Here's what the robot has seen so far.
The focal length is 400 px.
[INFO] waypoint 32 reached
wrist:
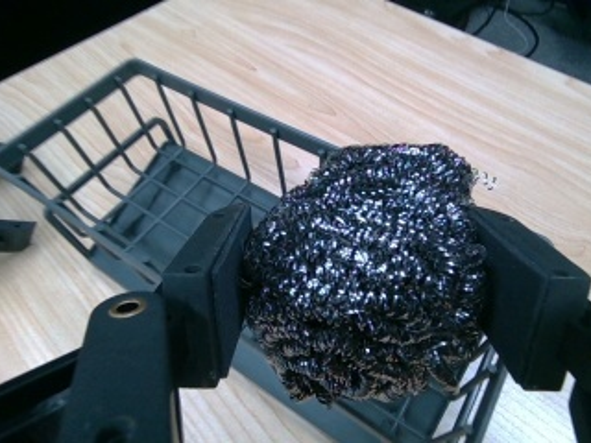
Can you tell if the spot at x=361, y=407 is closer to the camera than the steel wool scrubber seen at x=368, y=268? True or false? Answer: false
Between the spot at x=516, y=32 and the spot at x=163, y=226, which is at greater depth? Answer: the spot at x=516, y=32
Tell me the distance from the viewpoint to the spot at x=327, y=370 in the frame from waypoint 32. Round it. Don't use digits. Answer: eight centimetres
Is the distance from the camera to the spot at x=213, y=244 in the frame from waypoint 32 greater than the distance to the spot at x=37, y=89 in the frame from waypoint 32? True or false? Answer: false
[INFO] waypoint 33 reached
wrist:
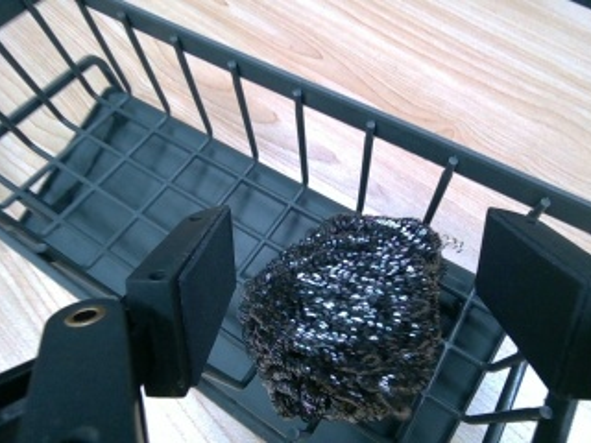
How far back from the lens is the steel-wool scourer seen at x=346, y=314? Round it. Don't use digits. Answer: eleven centimetres
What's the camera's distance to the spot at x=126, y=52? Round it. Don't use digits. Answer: thirty centimetres
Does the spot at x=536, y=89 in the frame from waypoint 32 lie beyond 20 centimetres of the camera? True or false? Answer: true
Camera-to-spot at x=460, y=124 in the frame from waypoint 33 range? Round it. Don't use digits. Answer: twenty-five centimetres
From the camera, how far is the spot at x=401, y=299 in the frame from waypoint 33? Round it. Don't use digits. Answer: eleven centimetres
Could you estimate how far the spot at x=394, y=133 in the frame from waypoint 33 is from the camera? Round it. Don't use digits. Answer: twelve centimetres
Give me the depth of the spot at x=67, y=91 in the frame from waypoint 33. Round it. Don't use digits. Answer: twenty-nine centimetres
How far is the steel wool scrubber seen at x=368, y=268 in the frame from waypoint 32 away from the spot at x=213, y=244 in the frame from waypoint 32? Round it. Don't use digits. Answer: three centimetres
